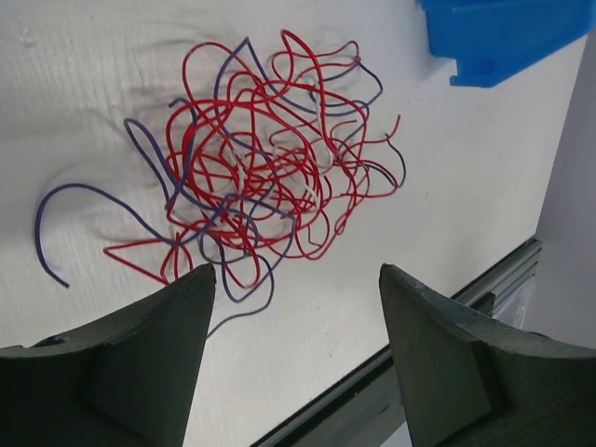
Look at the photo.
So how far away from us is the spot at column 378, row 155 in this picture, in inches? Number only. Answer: 11.6
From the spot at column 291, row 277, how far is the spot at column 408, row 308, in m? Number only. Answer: 0.167
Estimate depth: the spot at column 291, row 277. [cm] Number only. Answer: 27.3
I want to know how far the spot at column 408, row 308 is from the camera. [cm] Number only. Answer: 11.2
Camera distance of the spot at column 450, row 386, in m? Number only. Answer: 0.081
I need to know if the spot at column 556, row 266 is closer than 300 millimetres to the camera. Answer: No.
